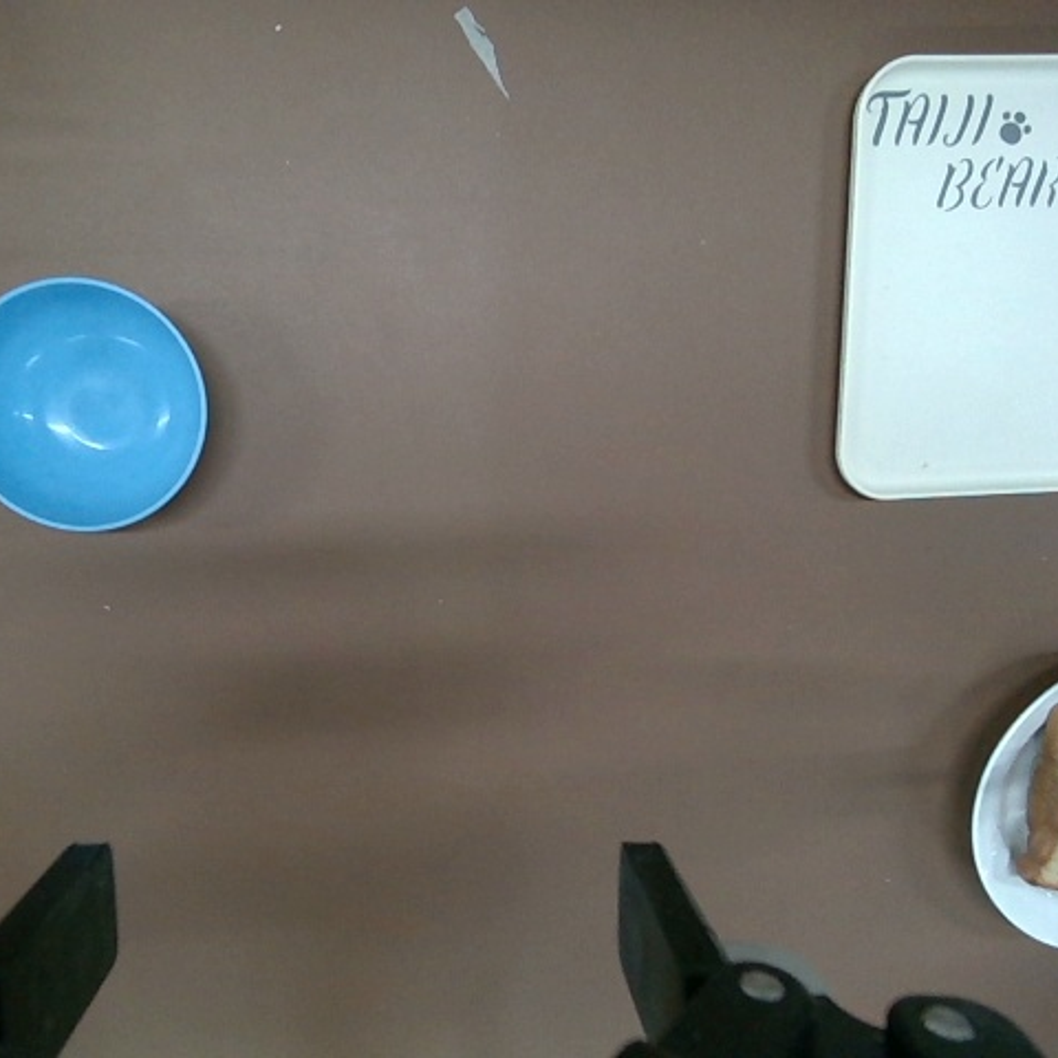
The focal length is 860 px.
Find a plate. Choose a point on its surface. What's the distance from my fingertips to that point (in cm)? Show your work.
Where the fingertips would meet: pixel (370, 861), depth ≈ 16.4 cm
Plate: pixel (981, 307), depth ≈ 53.2 cm
Ahead = object depth − fingertip depth = 53.2 − 16.4 = 36.8 cm
Right of the fingertips ≈ 36.1 cm
Down from the fingertips ≈ -20.8 cm
Total distance = √(ahead² + right² + down²) = √(36.8² + 36.1² + (-20.8)²) = 55.6 cm
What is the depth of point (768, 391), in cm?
53.3
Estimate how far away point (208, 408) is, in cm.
46.5
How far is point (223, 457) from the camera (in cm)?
51.4
